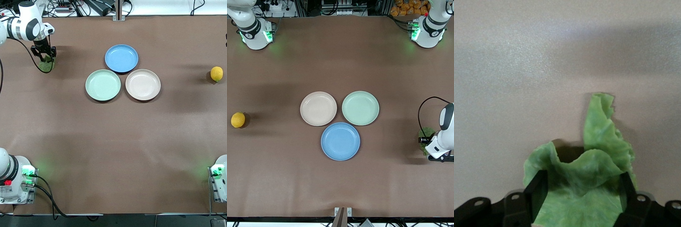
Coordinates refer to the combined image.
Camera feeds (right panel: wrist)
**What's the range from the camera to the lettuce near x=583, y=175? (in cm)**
13.5

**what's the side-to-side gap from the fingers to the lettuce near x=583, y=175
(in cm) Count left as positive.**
-0.2

